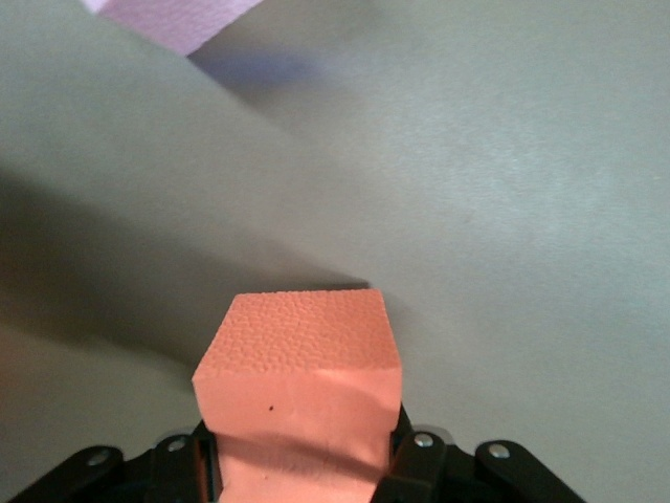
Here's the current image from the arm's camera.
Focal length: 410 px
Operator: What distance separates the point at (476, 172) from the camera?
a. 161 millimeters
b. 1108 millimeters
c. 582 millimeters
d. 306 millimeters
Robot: a. 161 millimeters
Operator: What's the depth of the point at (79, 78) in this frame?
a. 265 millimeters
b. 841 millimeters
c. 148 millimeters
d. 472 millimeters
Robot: c. 148 millimeters
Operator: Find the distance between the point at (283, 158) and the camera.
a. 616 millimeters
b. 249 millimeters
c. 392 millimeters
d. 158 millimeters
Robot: d. 158 millimeters
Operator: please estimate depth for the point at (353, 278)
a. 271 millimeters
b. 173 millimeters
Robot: b. 173 millimeters
